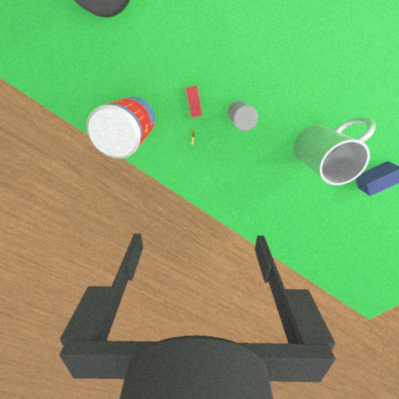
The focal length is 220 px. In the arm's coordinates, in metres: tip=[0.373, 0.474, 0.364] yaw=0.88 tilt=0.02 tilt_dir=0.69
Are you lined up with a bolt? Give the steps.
Bolt: at (192, 137)
Going straight down, the gripper lands at: (197, 140)
Offset right in the image ≈ -0.009 m
Offset up in the image ≈ 0.005 m
Image right, in the arm's axes = (cos(yaw), sin(yaw)) = (cos(0.88), sin(0.88)) = (0.637, 0.771)
Image up, in the arm's axes = (-sin(yaw), cos(yaw)) = (-0.771, 0.637)
Move = offset right × image right + offset up × image up = -0.009 × (0.637, 0.771) + 0.005 × (-0.771, 0.637) = (-0.010, -0.004) m
New position = tip + move = (0.373, 0.474) + (-0.010, -0.004) = (0.363, 0.470) m
Distance to move = √((-0.010)² + (-0.004)²) = 0.011 m
Lined up (within 0.02 m)? 0.011 < 0.02, so yes
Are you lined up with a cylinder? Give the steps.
Cylinder: at (242, 115)
Going straight down, the gripper lands at: (197, 140)
Offset right in the image ≈ 0.063 m
Offset up in the image ≈ 0.054 m
Image right, in the arm's axes = (cos(yaw), sin(yaw)) = (cos(0.88), sin(0.88)) = (0.637, 0.771)
Image up, in the arm's axes = (-sin(yaw), cos(yaw)) = (-0.771, 0.637)
Move = offset right × image right + offset up × image up = 0.063 × (0.637, 0.771) + 0.054 × (-0.771, 0.637) = (-0.002, 0.083) m
New position = tip + move = (0.373, 0.474) + (-0.002, 0.083) = (0.371, 0.557) m
Distance to move = √((-0.002)² + 0.083²) = 0.083 m
Lined up (within 0.02 m)? 0.083 ≥ 0.02, so no
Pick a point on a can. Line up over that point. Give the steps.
Can: at (120, 126)
Going straight down, the gripper lands at: (197, 140)
Offset right in the image ≈ -0.095 m
Offset up in the image ≈ 0.047 m
Image right, in the arm's axes = (cos(yaw), sin(yaw)) = (cos(0.88), sin(0.88)) = (0.637, 0.771)
Image up, in the arm's axes = (-sin(yaw), cos(yaw)) = (-0.771, 0.637)
Move = offset right × image right + offset up × image up = -0.095 × (0.637, 0.771) + 0.047 × (-0.771, 0.637) = (-0.097, -0.043) m
New position = tip + move = (0.373, 0.474) + (-0.097, -0.043) = (0.276, 0.431) m
Distance to move = √((-0.097)² + (-0.043)²) = 0.106 m
Lined up to begin with (within 0.02 m)? 0.106 ≥ 0.02, so no
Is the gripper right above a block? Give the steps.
Block: at (193, 101)
Going straight down, the gripper lands at: (197, 140)
Offset right in the image ≈ -0.007 m
Offset up in the image ≈ 0.066 m
Image right, in the arm's axes = (cos(yaw), sin(yaw)) = (cos(0.88), sin(0.88)) = (0.637, 0.771)
Image up, in the arm's axes = (-sin(yaw), cos(yaw)) = (-0.771, 0.637)
Move = offset right × image right + offset up × image up = -0.007 × (0.637, 0.771) + 0.066 × (-0.771, 0.637) = (-0.055, 0.037) m
New position = tip + move = (0.373, 0.474) + (-0.055, 0.037) = (0.318, 0.511) m
Distance to move = √((-0.055)² + 0.037²) = 0.066 m
Lined up (within 0.02 m)? 0.066 ≥ 0.02, so no
